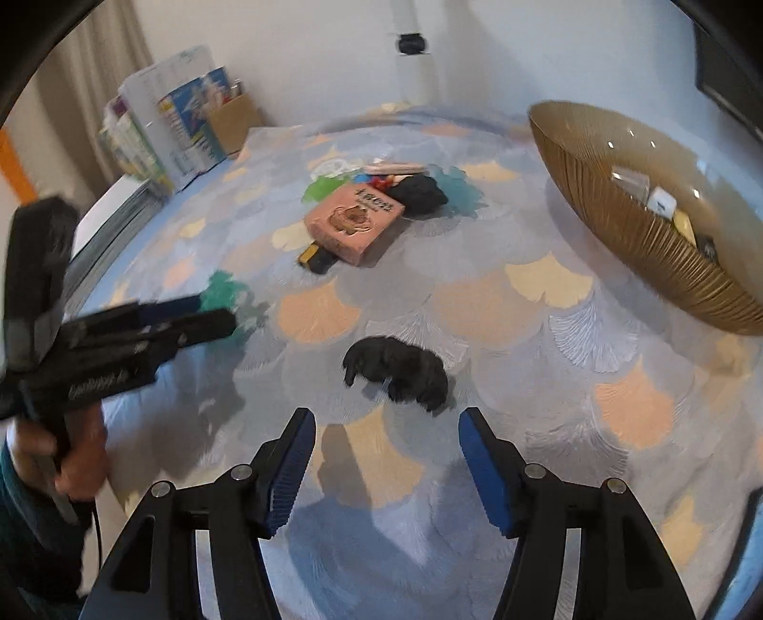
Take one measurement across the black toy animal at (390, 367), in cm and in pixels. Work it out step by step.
Actual size ≈ 5.0 cm
Edges: (345, 353), (449, 387)
Apparent size = √((449 - 345)² + (387 - 353)²) = 109 px
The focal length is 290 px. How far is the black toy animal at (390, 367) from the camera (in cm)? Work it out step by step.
Distance from the camera = focal length · actual size / apparent size = 290 · 5.0 / 109 = 13.3 cm
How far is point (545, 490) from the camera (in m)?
0.062
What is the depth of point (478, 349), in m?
0.141
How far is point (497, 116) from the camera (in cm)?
25.5
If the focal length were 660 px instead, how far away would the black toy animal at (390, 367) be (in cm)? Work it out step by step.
Distance from the camera = focal length · actual size / apparent size = 660 · 5.0 / 109 = 30.3 cm
